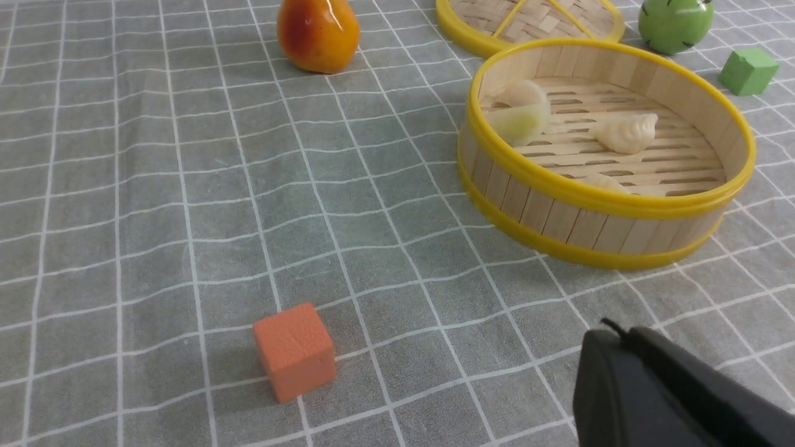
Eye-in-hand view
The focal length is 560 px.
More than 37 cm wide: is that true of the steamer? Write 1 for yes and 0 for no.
0

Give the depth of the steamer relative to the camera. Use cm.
39 cm

